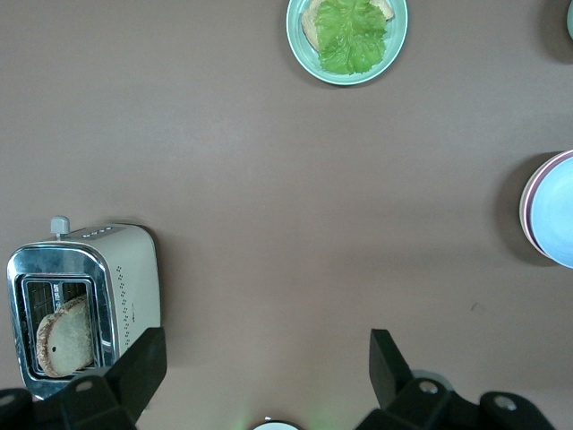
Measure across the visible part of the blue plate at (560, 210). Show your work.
True span ≈ 14.8 cm
Edge pixels: (551, 170), (551, 258)
Span in pixels = 258 - 170 = 88 px
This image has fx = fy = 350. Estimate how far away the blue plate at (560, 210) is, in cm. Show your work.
Distance from the camera = focal length * true span / span in pixels = 350 * 14.8 / 88 = 58.9 cm
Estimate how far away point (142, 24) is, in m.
0.602
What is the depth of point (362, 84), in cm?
60.4
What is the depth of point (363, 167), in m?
0.626
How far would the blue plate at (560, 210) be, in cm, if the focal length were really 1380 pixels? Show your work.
Distance from the camera = focal length * true span / span in pixels = 1380 * 14.8 / 88 = 232.1 cm
